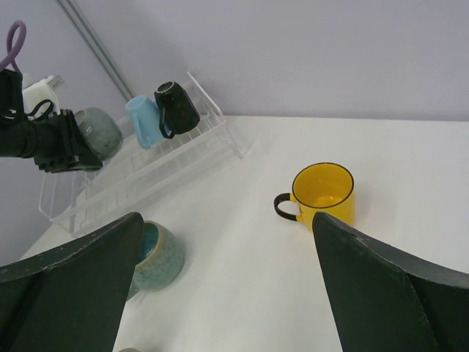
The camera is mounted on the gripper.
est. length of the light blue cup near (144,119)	12.4cm
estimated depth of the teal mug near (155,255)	44.5cm
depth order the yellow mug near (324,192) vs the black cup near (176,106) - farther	the black cup
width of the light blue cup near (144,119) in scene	6.4cm
